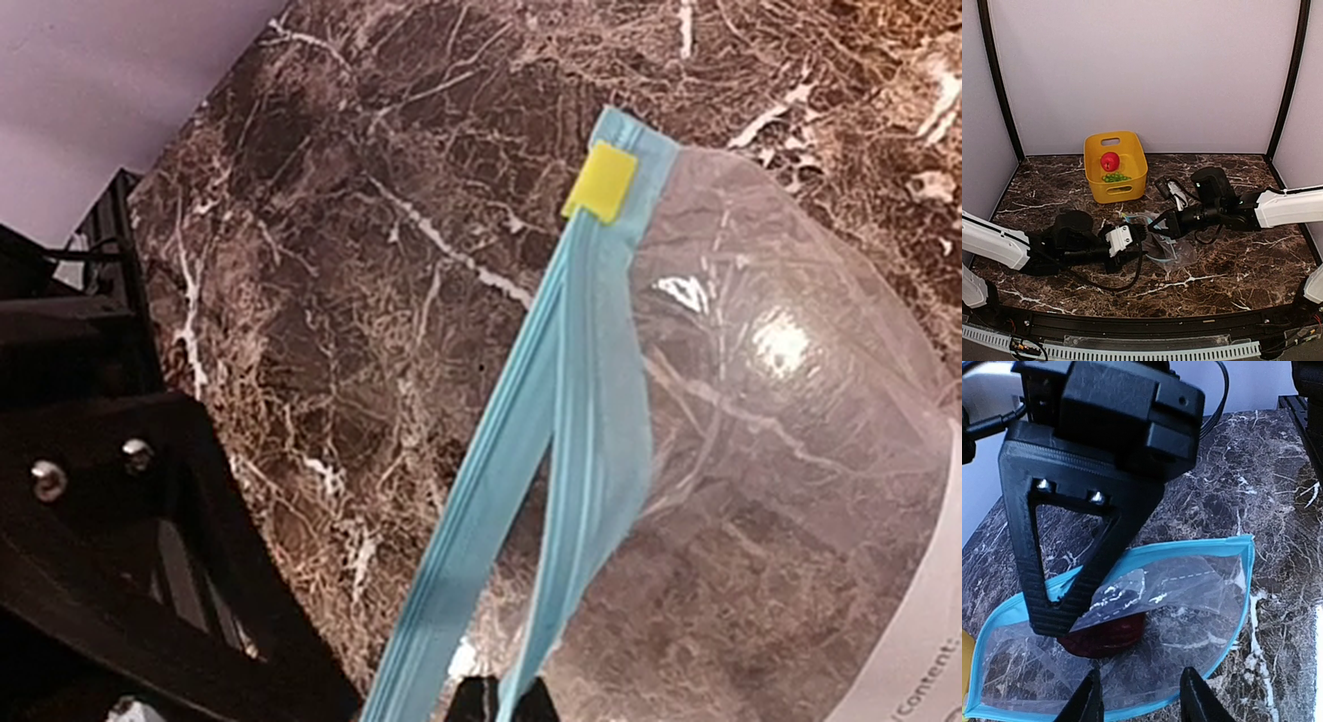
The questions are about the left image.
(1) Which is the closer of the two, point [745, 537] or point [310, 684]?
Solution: Should be point [310, 684].
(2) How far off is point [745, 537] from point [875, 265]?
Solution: roughly 0.095 m
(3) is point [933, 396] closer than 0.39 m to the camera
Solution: yes
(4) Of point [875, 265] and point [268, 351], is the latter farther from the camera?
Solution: yes
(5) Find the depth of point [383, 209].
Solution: Around 0.379 m.
